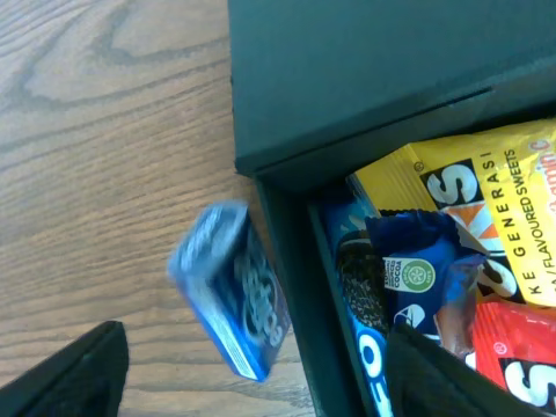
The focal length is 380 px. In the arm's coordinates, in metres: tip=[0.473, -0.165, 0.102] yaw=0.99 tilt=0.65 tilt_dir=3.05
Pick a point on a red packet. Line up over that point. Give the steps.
Red packet: at (547, 351)
Spot straight below the gripper: (281, 321)
Gap right in the picture ≈ 0.078 m
Gap up in the picture ≈ -0.006 m
Picture right, in the arm's axes = (cos(yaw), sin(yaw)) = (cos(0.99), sin(0.99)) = (0.549, 0.836)
Picture up, in the arm's axes = (-sin(yaw), cos(yaw)) = (-0.836, 0.549)
Move = gap right × picture right + gap up × picture up = 0.078 × (0.549, 0.836) + (-0.006) × (-0.836, 0.549) = (0.048, 0.062) m
Target = tip + move = (0.473, -0.165) + (0.048, 0.062) = (0.521, -0.103) m
Length of the move = √(0.048² + 0.062²) = 0.078 m
Already lined up (within 0.02 m)? 0.078 ≥ 0.02, so no
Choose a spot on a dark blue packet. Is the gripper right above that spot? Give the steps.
Dark blue packet: at (429, 250)
Spot straight below the gripper: (281, 321)
Gap right in the picture ≈ 0.045 m
Gap up in the picture ≈ 0.024 m
Picture right, in the arm's axes = (cos(yaw), sin(yaw)) = (cos(0.99), sin(0.99)) = (0.549, 0.836)
Picture up, in the arm's axes = (-sin(yaw), cos(yaw)) = (-0.836, 0.549)
Move = gap right × picture right + gap up × picture up = 0.045 × (0.549, 0.836) + 0.024 × (-0.836, 0.549) = (0.005, 0.051) m
Target = tip + move = (0.473, -0.165) + (0.005, 0.051) = (0.478, -0.114) m
Length of the move = √(0.005² + 0.051²) = 0.051 m
Lined up (within 0.02 m)? 0.051 ≥ 0.02, so no
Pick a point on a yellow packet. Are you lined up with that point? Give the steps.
Yellow packet: at (521, 178)
Spot straight below the gripper: (281, 321)
Gap right in the picture ≈ 0.072 m
Gap up in the picture ≈ 0.046 m
Picture right, in the arm's axes = (cos(yaw), sin(yaw)) = (cos(0.99), sin(0.99)) = (0.549, 0.836)
Picture up, in the arm's axes = (-sin(yaw), cos(yaw)) = (-0.836, 0.549)
Move = gap right × picture right + gap up × picture up = 0.072 × (0.549, 0.836) + 0.046 × (-0.836, 0.549) = (0.001, 0.085) m
Target = tip + move = (0.473, -0.165) + (0.001, 0.085) = (0.474, -0.080) m
Length of the move = √(0.001² + 0.085²) = 0.085 m
Lined up (within 0.02 m)? 0.085 ≥ 0.02, so no
